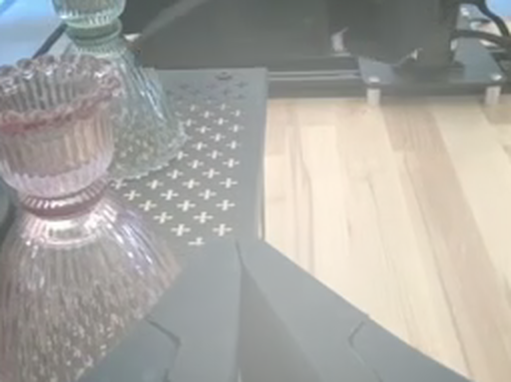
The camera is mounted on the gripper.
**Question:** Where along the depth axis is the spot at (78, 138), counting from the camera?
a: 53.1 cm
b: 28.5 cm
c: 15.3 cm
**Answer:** c

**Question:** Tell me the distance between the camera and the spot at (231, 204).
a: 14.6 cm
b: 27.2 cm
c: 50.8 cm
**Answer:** b

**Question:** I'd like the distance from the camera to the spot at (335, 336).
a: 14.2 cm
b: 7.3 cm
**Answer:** b

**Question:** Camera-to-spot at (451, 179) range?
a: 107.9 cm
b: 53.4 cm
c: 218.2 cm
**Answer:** b

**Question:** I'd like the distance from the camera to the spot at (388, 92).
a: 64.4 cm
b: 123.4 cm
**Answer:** a

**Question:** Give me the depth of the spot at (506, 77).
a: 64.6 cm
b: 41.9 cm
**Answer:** a

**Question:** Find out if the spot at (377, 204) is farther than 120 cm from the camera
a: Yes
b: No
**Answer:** b

